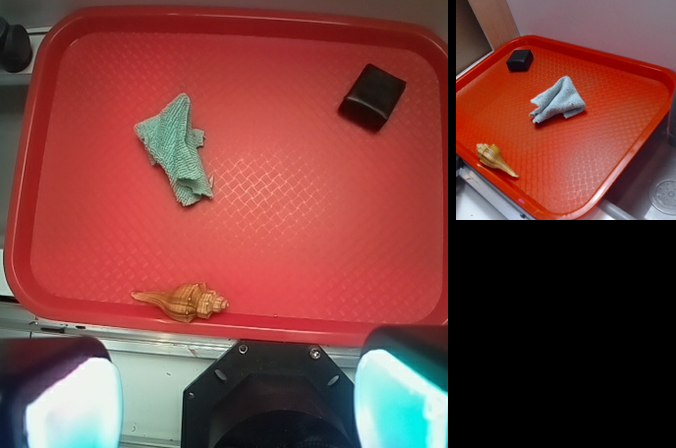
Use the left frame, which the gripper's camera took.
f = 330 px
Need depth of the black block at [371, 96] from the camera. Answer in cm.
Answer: 28 cm
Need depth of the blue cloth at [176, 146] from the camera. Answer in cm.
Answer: 27 cm
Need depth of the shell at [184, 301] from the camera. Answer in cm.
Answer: 27 cm
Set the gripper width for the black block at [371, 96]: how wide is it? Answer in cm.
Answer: 4 cm
